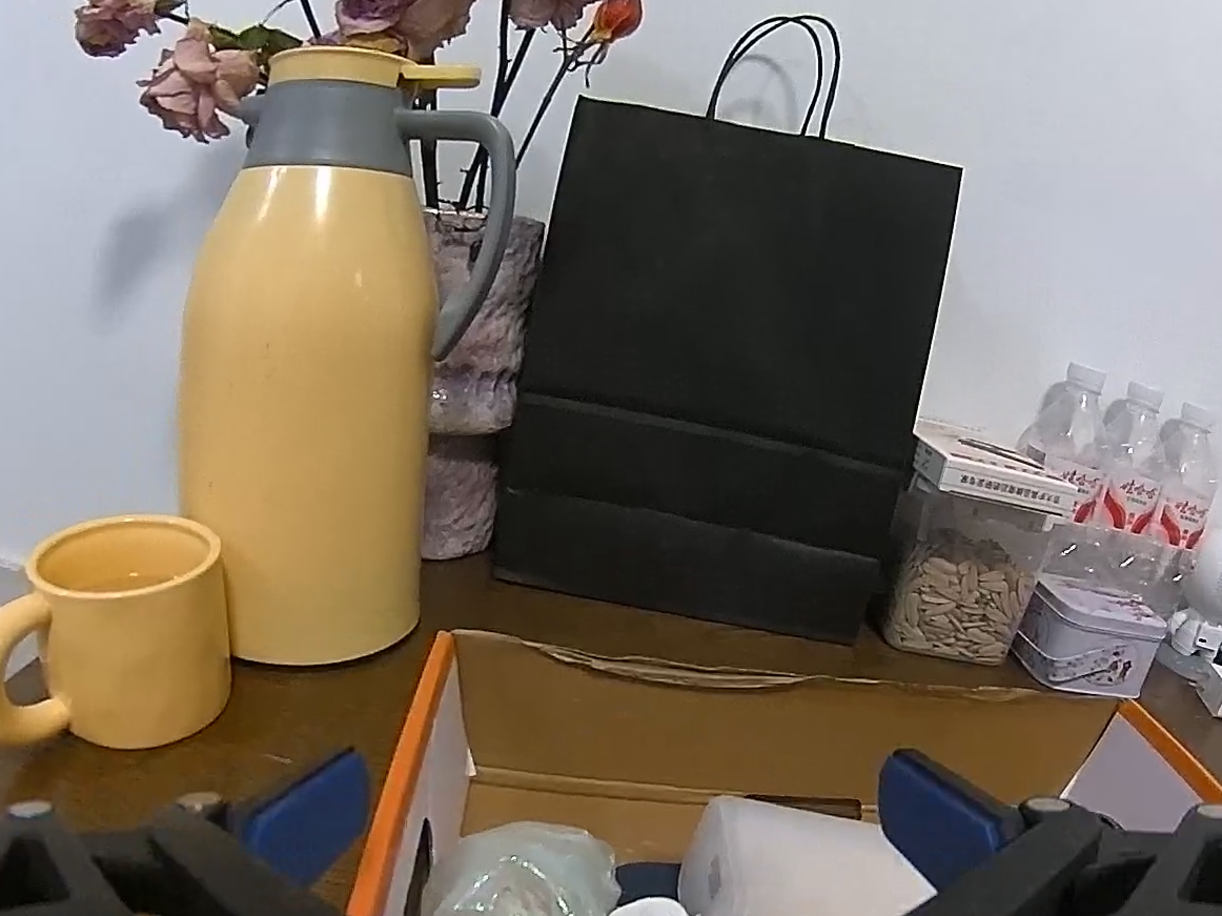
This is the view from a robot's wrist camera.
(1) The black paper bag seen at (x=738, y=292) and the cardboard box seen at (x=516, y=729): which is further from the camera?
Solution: The black paper bag.
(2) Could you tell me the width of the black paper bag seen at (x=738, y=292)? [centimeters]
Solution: Roughly 25.1 cm.
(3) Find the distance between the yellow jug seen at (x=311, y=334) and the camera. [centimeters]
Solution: The camera is 32.7 cm from the yellow jug seen at (x=311, y=334).
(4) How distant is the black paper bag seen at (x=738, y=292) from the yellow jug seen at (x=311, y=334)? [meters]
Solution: Approximately 0.261 m.
